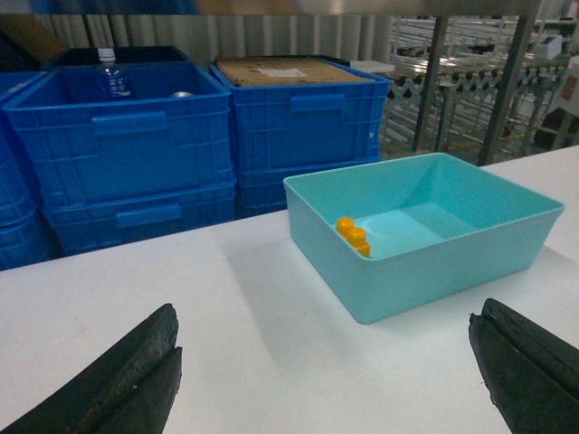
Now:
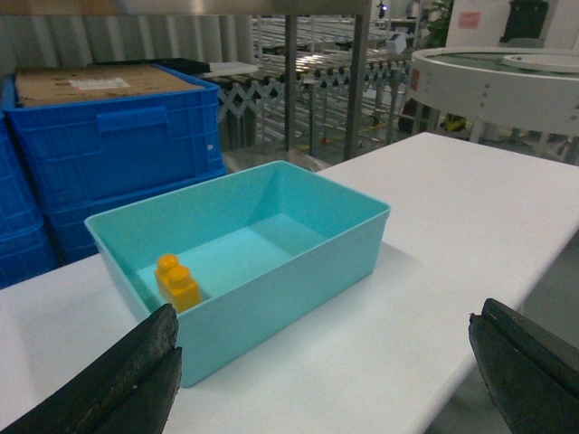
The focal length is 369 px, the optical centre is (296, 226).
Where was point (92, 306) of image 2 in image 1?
[277, 250]
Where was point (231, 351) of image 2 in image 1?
[403, 303]
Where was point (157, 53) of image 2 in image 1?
[300, 50]
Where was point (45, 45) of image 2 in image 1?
[213, 40]
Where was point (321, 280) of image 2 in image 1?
[486, 260]
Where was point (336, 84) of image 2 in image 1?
[473, 89]
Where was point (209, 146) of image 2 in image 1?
[370, 134]
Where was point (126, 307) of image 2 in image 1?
[302, 254]
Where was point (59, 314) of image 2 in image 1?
[253, 252]
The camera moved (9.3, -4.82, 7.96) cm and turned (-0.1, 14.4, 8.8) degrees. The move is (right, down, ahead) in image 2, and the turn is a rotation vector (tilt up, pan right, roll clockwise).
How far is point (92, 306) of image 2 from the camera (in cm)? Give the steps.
Same point in image 1: (277, 250)
Lens distortion: small
Corrected for the turn = (277, 250) rotated by (0.1, -14.4, -8.8) degrees = (185, 261)
Disparity in x = 185 − 92 = 93 px
Pixels from centre = 185 − 296 = -111 px
Depth = (focal length × move right − pixels from centre × move ahead) ÷ disparity = (369 × 9.3 − (-111) × 7.96) ÷ 93 = (3431.7 − (-883.56)) ÷ 93 = 4315.26 ÷ 93 = 46.4 cm
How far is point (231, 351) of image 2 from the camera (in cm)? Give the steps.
Same point in image 1: (403, 303)
Lens distortion: small
Corrected for the turn = (403, 303) rotated by (0.1, -14.4, -8.8) degrees = (318, 289)
Disparity in x = 318 − 231 = 87 px
Pixels from centre = 318 − 296 = 22 px
Depth = (focal length × move right − pixels from centre × move ahead) ÷ disparity = (369 × 9.3 − 22 × 7.96) ÷ 87 = (3431.7 − 175.12) ÷ 87 = 3256.58 ÷ 87 = 37.4 cm
